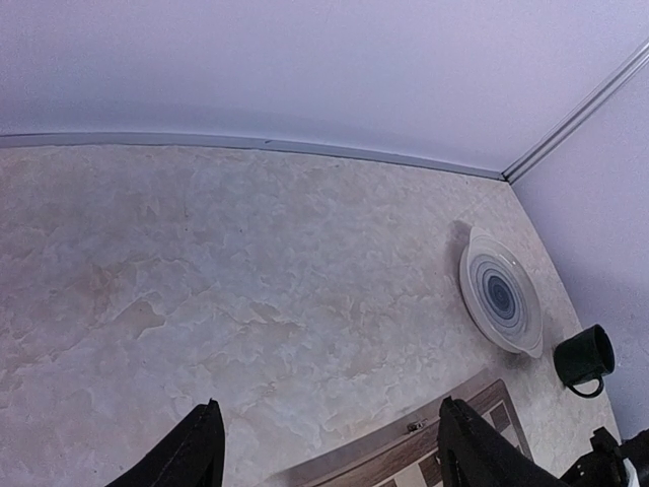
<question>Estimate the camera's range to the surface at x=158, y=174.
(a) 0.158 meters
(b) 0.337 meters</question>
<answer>b</answer>
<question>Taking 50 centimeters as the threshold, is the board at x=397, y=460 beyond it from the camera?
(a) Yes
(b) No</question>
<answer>b</answer>
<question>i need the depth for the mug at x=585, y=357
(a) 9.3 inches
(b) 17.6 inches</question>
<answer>b</answer>
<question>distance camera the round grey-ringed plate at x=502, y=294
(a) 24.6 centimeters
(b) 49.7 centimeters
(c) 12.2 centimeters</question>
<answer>b</answer>
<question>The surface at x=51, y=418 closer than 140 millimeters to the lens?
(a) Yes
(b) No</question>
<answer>b</answer>
